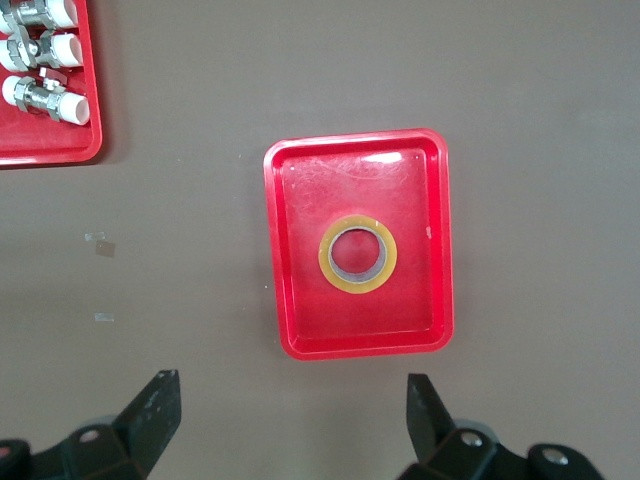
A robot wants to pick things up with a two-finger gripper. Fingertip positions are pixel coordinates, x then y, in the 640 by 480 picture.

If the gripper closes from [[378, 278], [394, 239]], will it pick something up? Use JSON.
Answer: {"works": false, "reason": "too_narrow"}

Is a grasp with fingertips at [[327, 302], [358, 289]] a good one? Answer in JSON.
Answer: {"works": false, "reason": "finger_hits_object"}

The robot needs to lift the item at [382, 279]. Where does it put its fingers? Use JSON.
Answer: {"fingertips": [[372, 244], [397, 233]]}

